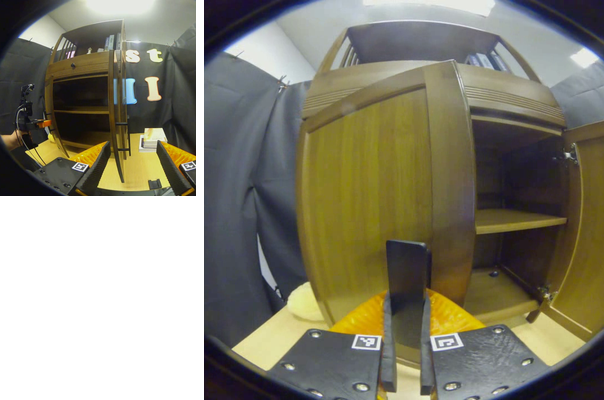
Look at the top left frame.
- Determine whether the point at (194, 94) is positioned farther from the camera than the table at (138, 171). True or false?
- True
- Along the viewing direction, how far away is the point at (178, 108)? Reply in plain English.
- The distance from the camera to the point at (178, 108) is 68.3 centimetres.
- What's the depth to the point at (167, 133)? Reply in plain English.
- The camera's distance to the point at (167, 133) comes out to 82.2 centimetres.
